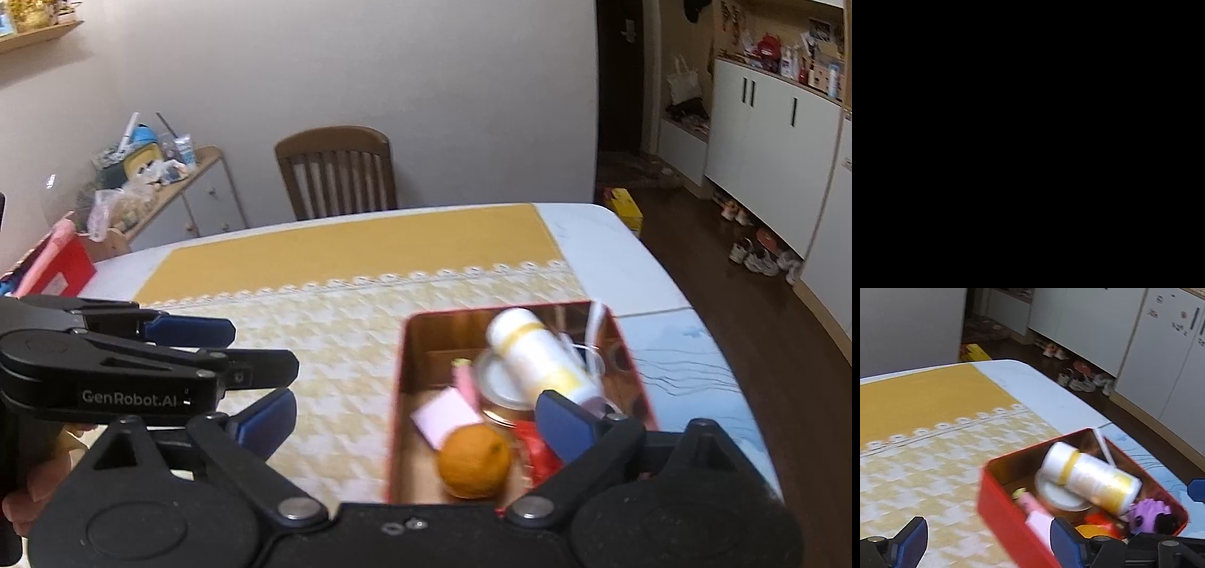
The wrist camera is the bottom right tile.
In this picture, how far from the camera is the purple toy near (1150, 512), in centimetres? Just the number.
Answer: 33.0
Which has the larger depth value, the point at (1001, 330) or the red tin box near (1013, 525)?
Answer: point at (1001, 330)
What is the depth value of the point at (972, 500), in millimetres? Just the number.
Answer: 355
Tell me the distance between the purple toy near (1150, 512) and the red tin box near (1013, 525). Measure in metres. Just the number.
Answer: 0.159
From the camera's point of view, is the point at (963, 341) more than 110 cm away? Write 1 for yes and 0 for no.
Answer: 1
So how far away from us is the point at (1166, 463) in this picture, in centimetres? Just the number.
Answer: 182.3
